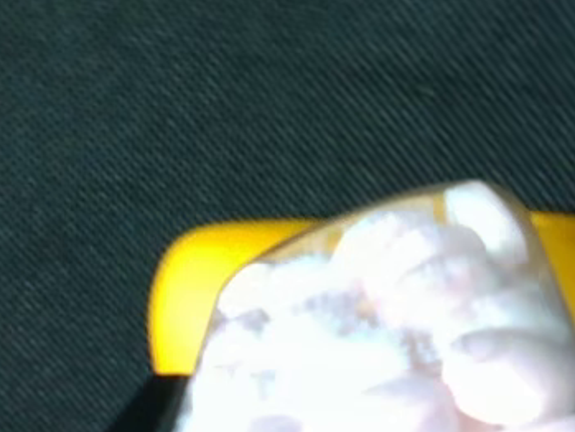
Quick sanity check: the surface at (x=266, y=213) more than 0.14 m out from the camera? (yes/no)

yes

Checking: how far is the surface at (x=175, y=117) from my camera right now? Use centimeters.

21.7

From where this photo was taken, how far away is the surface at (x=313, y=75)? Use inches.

8.2

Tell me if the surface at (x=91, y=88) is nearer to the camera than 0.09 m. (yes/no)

no

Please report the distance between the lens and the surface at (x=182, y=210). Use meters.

0.223

